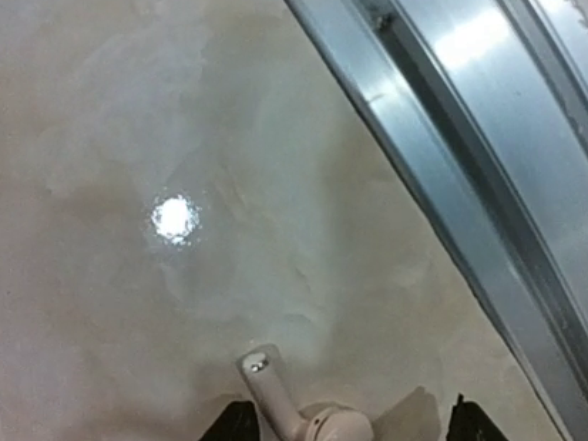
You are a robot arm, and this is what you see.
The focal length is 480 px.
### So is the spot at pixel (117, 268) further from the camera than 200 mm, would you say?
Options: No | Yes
No

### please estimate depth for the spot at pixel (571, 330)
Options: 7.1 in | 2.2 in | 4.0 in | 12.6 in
4.0 in

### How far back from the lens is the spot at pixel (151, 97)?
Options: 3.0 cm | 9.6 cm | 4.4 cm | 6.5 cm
9.6 cm

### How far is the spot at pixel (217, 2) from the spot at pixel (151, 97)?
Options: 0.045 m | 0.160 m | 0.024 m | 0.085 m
0.024 m

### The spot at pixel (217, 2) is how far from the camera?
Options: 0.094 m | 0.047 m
0.094 m

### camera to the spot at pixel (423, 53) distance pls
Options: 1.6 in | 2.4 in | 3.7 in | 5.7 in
3.7 in

